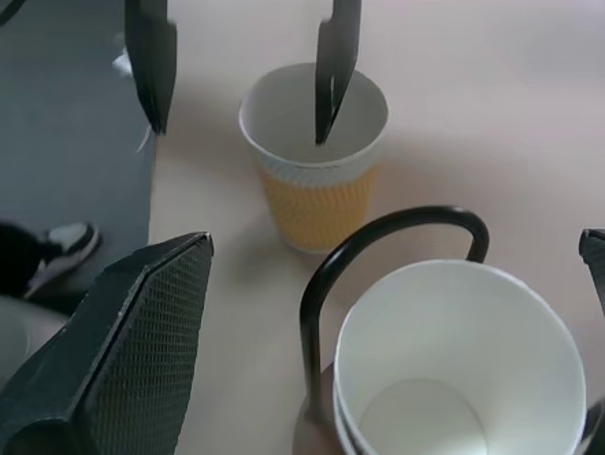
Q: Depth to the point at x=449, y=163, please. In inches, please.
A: 13.3
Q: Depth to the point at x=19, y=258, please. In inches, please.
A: 41.4
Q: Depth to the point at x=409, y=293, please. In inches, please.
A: 7.4
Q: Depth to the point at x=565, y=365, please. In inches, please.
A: 6.5
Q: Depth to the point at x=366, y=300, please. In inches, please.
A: 6.8
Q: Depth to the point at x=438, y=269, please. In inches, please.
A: 6.9
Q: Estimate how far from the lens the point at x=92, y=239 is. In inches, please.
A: 47.1
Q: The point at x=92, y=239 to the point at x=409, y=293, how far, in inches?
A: 44.1
